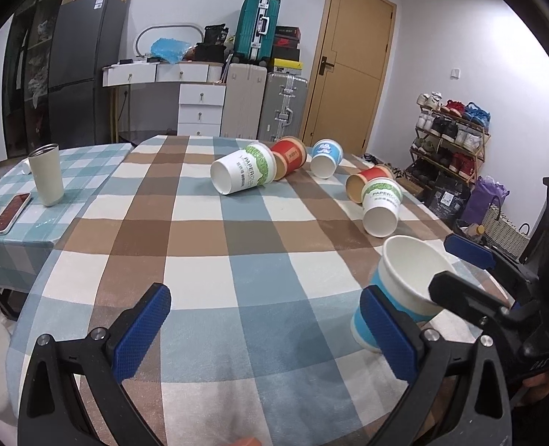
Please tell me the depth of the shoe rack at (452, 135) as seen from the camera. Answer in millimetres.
1283 mm
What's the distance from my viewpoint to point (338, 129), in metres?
2.445 m
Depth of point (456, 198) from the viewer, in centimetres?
125.3 cm
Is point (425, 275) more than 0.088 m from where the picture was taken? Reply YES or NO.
YES
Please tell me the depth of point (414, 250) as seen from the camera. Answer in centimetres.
16.3 cm
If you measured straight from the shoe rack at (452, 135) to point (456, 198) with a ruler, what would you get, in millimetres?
512 mm
